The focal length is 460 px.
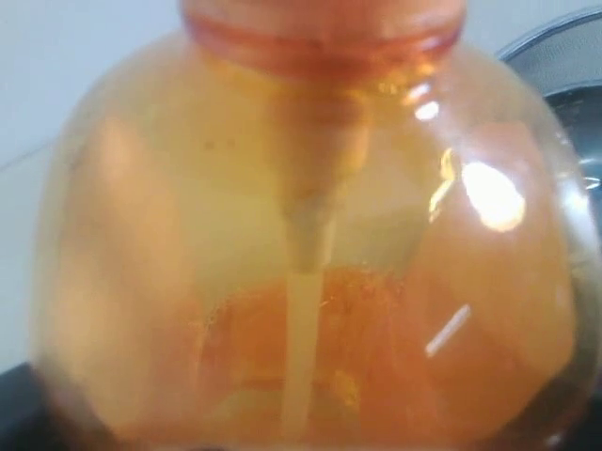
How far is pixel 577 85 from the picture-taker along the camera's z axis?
9.49 inches

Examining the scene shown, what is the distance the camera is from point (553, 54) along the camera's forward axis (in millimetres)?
250

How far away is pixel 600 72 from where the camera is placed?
24.2 centimetres

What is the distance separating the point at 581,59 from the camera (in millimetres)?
246

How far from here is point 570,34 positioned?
253mm
